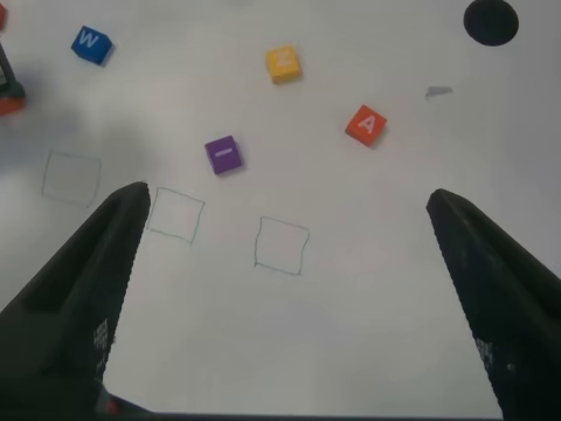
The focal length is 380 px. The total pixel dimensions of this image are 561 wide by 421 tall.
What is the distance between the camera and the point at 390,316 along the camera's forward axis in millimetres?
372

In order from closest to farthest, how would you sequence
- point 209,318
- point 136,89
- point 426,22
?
point 209,318 < point 136,89 < point 426,22

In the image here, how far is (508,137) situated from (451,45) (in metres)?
0.118

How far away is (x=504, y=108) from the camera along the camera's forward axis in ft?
1.360

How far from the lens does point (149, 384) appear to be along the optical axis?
350mm

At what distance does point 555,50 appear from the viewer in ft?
1.405

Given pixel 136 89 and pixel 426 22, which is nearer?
pixel 136 89

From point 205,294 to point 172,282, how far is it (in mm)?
35

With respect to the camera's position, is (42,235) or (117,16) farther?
(117,16)

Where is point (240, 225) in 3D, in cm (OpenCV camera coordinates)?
(-4.1, 1.5, 38.1)

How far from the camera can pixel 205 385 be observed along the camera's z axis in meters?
0.353

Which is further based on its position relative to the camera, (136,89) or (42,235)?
(136,89)

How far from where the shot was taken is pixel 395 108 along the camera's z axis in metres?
0.409

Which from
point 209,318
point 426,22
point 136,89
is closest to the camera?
point 209,318

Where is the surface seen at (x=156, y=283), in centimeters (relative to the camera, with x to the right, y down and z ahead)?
(-12.3, 7.2, 36.7)

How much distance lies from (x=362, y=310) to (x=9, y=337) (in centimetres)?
33.6

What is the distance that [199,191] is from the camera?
1.264 feet

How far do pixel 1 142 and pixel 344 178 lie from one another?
1.197 ft

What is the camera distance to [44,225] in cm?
37.3

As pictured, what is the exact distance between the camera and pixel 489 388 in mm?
364

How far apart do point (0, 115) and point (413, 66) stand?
17.67 inches

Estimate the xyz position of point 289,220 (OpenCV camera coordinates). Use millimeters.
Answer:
(8, 10, 384)

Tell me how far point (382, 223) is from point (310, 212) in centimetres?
7.4
